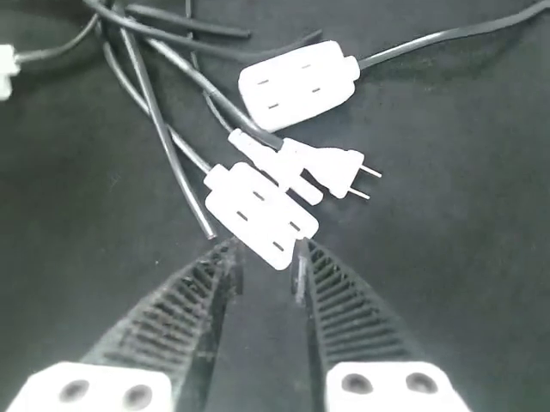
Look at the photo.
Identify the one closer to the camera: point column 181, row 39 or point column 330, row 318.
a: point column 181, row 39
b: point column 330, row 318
b: point column 330, row 318
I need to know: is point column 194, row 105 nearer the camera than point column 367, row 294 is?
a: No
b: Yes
a: No
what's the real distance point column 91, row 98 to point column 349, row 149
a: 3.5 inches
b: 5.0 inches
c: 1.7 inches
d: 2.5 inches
b: 5.0 inches
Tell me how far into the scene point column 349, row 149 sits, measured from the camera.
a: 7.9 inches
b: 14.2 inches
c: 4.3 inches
a: 7.9 inches
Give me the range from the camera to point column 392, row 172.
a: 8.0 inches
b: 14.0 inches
a: 8.0 inches
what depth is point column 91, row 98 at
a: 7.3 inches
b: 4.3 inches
a: 7.3 inches
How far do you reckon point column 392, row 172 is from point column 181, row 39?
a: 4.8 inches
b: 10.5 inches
a: 4.8 inches
